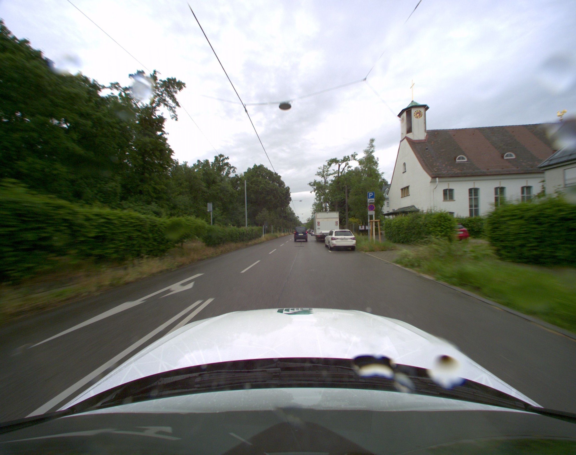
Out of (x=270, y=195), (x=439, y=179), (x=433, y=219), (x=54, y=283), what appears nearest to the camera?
(x=54, y=283)

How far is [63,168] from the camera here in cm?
1136

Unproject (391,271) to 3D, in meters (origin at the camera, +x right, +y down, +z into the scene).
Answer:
(3.39, 1.53, 7.37)

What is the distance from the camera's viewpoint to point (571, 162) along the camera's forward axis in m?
14.9

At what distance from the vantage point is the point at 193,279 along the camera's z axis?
6987 millimetres

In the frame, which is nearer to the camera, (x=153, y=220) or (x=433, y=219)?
(x=153, y=220)

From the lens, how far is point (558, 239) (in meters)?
6.62

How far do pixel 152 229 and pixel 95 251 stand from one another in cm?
212

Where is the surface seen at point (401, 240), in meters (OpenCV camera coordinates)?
(8.92, 1.10, 17.48)

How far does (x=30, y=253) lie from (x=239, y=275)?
15.7ft

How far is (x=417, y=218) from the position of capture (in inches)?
592

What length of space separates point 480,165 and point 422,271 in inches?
999

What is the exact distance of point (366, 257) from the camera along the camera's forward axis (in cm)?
1095

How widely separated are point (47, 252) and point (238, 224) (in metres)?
36.5

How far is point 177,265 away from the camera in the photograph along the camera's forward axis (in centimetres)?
950

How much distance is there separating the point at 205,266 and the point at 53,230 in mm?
5104

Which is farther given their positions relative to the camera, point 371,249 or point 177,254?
point 371,249

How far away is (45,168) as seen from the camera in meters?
10.8

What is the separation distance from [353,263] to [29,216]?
31.6 feet

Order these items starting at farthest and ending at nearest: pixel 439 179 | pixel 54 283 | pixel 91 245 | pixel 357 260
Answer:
pixel 439 179
pixel 357 260
pixel 91 245
pixel 54 283

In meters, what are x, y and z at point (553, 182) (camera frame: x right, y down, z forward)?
(19.47, -3.21, 16.05)

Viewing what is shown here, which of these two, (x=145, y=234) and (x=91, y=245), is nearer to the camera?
(x=91, y=245)

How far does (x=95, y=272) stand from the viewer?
20.4ft
